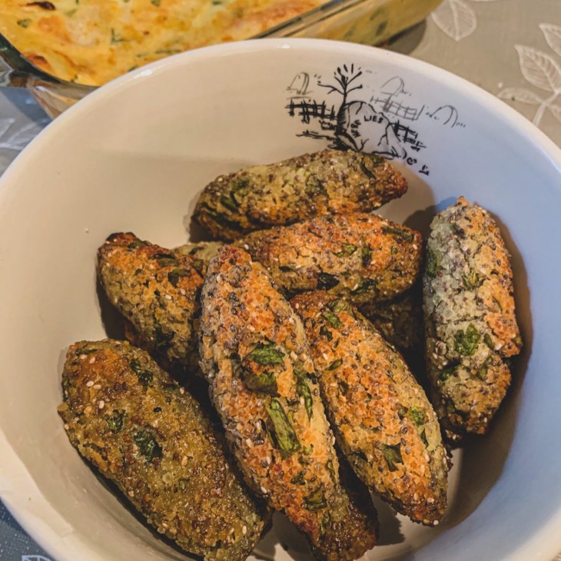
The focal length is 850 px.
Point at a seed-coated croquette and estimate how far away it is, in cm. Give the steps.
Location: (467, 317)
Endpoints: (463, 197), (469, 430)
Apparent size = sqrt((469 - 463)^2 + (430 - 197)^2) = 233 px
Actual size ≈ 7.8 cm
Depth = focal length * actual size / apparent size = 850 * 7.8 / 233 = 28.5 cm
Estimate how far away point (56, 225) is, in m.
0.284
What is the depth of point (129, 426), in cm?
27.1
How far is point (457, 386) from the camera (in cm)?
28.2
